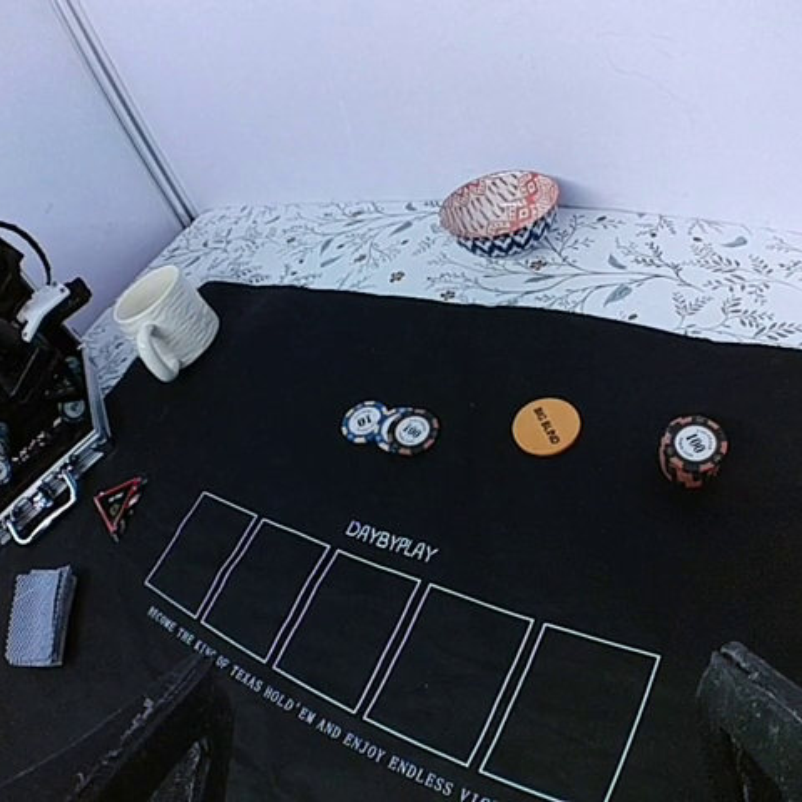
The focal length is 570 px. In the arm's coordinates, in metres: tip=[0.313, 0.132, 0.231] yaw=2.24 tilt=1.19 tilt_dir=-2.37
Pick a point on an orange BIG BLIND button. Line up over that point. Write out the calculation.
Orange BIG BLIND button: pixel (545, 426)
Where the gripper would land: (573, 769)
Gap right in the picture ≈ 0.007 m (measured in the arm's xy plane; from this camera angle, the point appears left of the landing spot)
Gap up in the picture ≈ 0.229 m
Picture right, in the arm's axes = (cos(yaw), sin(yaw)) = (cos(2.24), sin(2.24)) = (-0.620, 0.784)
Picture up, in the arm's axes = (-sin(yaw), cos(yaw)) = (-0.784, -0.620)
Move = gap right * picture right + gap up * picture up = 0.007 * (-0.620, 0.784) + 0.229 * (-0.784, -0.620) = (-0.184, -0.136) m
New position = tip + move = (0.313, 0.132) + (-0.184, -0.136) = (0.129, -0.004) m
Distance to move = sqrt((-0.184)^2 + (-0.136)^2) = 0.229 m
Lined up already (within 0.02 m)? 0.229 >= 0.02, so no
